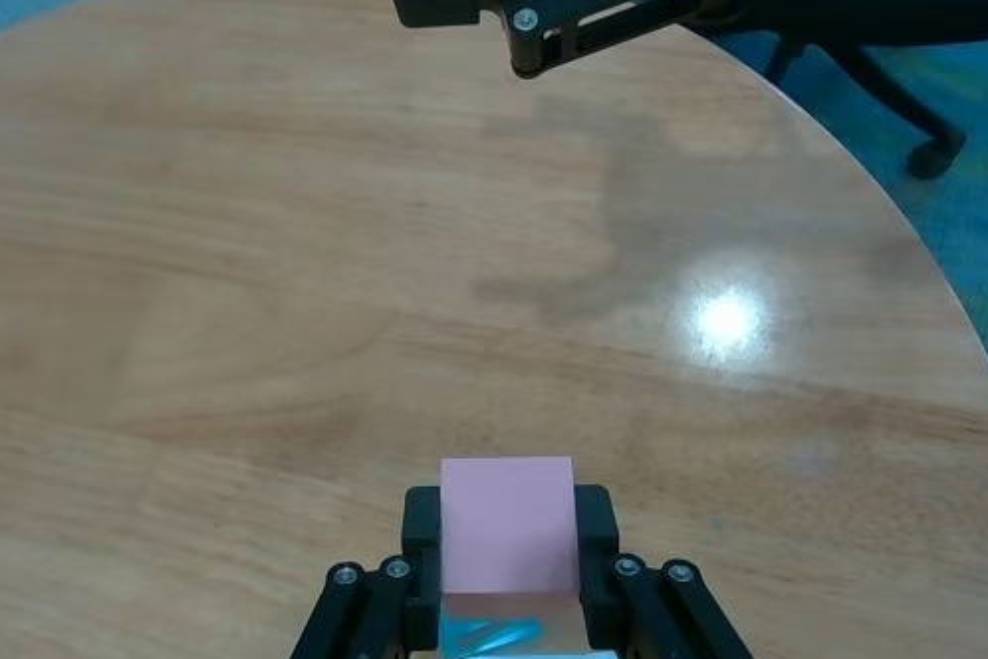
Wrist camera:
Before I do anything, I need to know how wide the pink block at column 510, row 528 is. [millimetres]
29 mm wide.

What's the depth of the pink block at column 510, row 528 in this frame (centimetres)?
I'd say 17 cm.

